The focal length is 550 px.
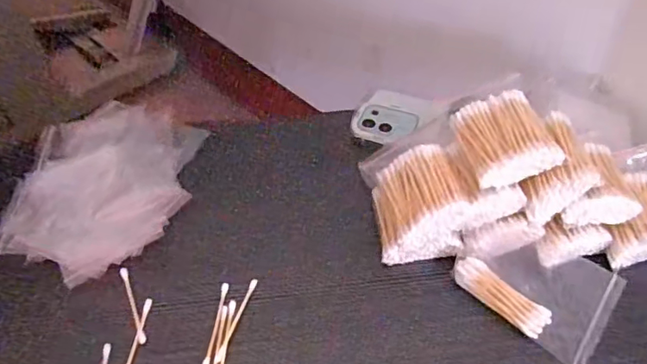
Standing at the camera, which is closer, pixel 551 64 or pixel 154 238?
pixel 154 238

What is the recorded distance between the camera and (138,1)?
135.9 cm

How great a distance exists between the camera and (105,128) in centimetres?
53.4

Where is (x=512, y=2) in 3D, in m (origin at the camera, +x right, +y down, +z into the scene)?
(0.253, -0.240, 0.702)

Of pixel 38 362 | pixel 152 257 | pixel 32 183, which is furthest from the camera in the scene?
pixel 32 183

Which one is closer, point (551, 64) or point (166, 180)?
point (166, 180)

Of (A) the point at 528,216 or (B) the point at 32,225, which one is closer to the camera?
(A) the point at 528,216

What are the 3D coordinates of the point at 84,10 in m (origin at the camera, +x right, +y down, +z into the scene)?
(-0.638, -0.466, 1.567)

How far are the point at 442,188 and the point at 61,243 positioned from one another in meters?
0.310

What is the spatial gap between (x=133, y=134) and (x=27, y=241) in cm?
12.7

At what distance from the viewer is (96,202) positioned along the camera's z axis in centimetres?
48.8

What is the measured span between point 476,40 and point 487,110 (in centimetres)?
36.0

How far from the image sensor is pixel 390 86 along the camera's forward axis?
2.626 ft

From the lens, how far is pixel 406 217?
0.407m

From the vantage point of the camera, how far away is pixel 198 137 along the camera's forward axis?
1.795ft

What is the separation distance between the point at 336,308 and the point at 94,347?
17.7 cm

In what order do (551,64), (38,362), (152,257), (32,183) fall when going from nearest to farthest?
(38,362) < (152,257) < (32,183) < (551,64)

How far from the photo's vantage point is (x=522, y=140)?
0.395 m

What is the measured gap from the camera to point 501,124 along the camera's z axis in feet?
1.334

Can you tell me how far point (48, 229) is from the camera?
1.572 feet

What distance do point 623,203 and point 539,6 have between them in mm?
377

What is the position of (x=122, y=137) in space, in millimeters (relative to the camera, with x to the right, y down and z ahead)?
(-183, -41, 530)

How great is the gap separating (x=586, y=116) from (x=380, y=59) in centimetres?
36.4
